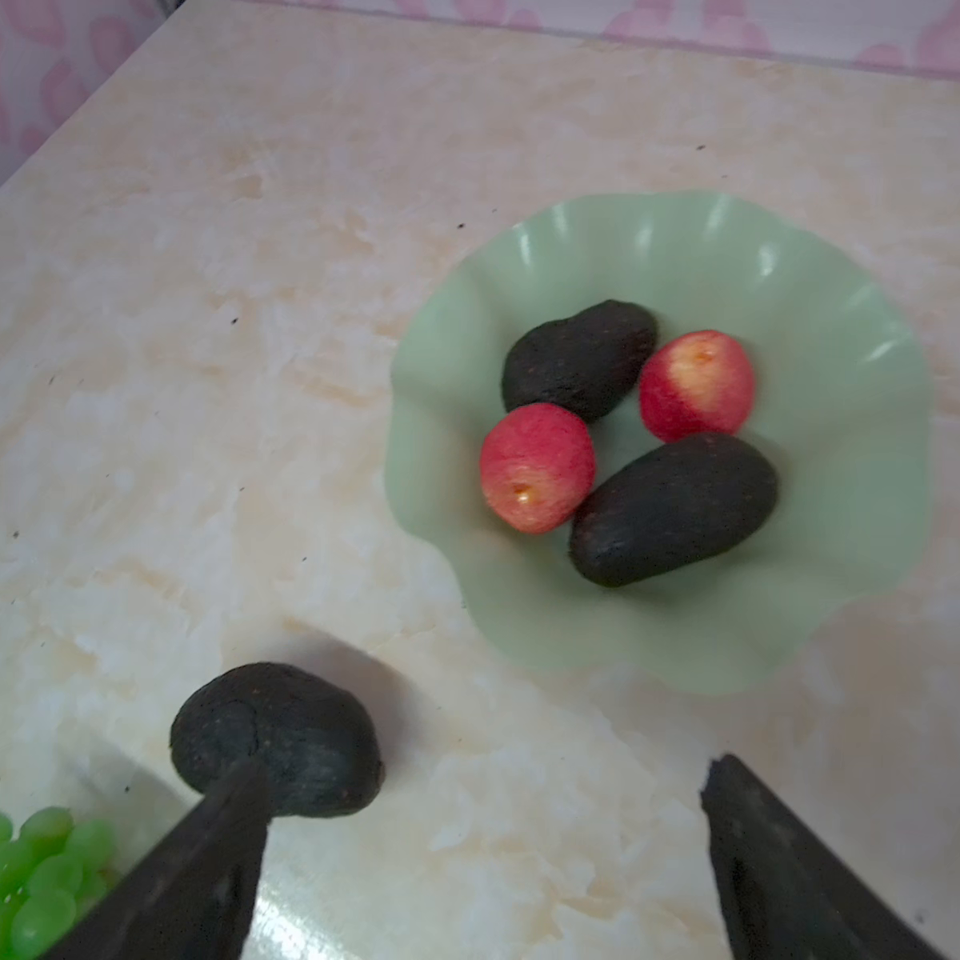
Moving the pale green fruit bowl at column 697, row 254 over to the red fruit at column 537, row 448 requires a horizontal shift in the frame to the left.
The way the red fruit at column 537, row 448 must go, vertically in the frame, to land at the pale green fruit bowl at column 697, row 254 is up.
